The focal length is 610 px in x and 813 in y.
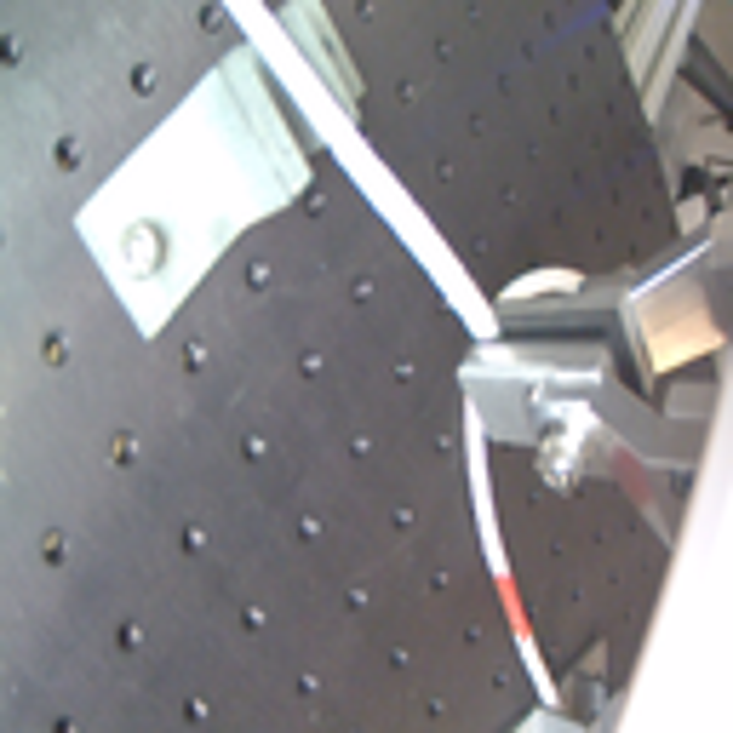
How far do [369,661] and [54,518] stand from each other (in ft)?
0.34

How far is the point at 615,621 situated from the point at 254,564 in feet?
0.66

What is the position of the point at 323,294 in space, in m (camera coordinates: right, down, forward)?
(-0.011, -0.017, 0.176)

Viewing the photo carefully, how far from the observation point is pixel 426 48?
20.2 cm

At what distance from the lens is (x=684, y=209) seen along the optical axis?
730 mm

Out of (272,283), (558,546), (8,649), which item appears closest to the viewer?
(8,649)

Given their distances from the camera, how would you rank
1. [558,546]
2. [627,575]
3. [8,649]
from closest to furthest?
1. [8,649]
2. [558,546]
3. [627,575]

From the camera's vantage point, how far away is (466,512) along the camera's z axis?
0.21 m

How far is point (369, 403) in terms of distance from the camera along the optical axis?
0.609 feet

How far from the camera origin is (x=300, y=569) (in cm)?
17.0

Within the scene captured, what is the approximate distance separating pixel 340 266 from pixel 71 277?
0.08m

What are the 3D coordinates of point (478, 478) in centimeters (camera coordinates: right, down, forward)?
(3.9, 2.7, 20.1)

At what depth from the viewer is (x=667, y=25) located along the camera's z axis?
378 millimetres

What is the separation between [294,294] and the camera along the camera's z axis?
6.69 inches

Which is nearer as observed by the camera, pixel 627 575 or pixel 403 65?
pixel 403 65

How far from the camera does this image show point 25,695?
12.3cm

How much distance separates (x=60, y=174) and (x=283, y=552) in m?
0.10

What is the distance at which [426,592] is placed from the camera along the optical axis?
200mm

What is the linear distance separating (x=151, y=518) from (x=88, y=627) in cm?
2.6

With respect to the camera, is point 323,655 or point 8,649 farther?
point 323,655

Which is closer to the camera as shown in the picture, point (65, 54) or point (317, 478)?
point (65, 54)

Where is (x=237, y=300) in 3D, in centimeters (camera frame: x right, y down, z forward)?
(-3.3, -1.4, 15.9)

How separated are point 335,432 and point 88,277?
7.8 cm
